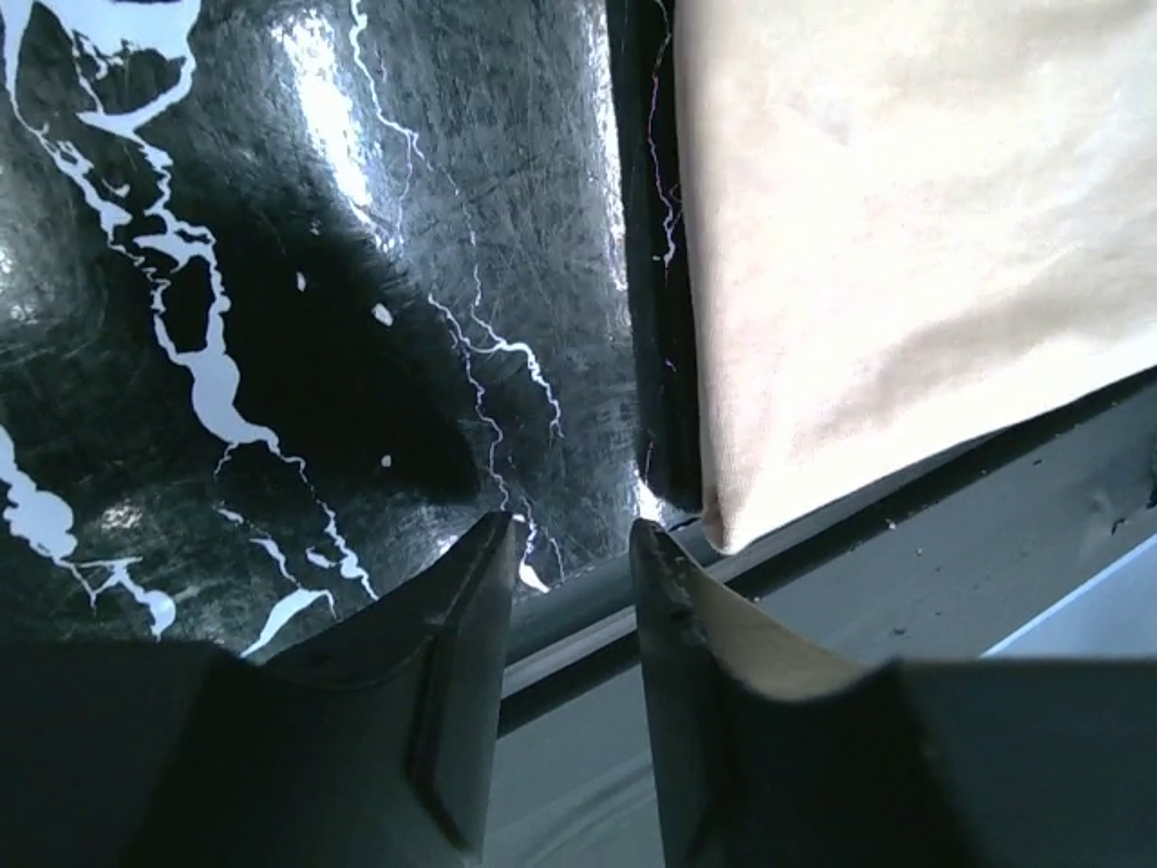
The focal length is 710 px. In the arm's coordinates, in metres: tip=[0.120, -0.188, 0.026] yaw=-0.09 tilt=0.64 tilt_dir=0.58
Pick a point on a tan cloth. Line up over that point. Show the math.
Tan cloth: at (922, 176)
Going straight down, the gripper lands at: (535, 493)
Error right in the image: about 0.103 m
Error up in the image: about 0.064 m
Image right, in the arm's axes = (cos(yaw), sin(yaw)) = (cos(-0.09), sin(-0.09)) = (0.996, -0.090)
Image up, in the arm's axes = (-sin(yaw), cos(yaw)) = (0.090, 0.996)
Move = error right * image right + error up * image up = 0.103 * (0.996, -0.090) + 0.064 * (0.090, 0.996) = (0.108, 0.054) m
New position = tip + move = (0.120, -0.188) + (0.108, 0.054) = (0.228, -0.134) m
Length of the move = sqrt(0.108^2 + 0.054^2) = 0.121 m
Already lined up (within 0.02 m)? 0.121 >= 0.02, so no
